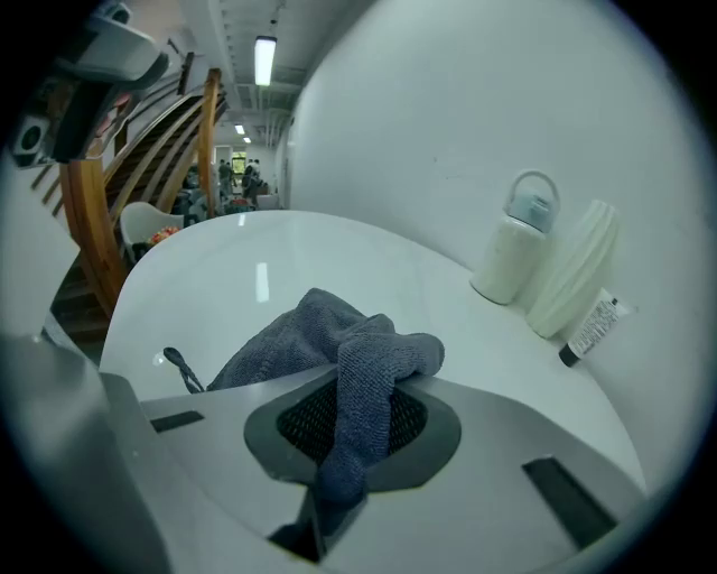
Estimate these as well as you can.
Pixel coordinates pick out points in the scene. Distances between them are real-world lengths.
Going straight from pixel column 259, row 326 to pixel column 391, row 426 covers 13.1 centimeters.
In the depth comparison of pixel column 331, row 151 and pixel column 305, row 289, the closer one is pixel column 305, row 289.
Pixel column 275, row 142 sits 308.9 centimeters from the camera.
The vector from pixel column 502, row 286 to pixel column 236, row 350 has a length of 34.7 centimeters.
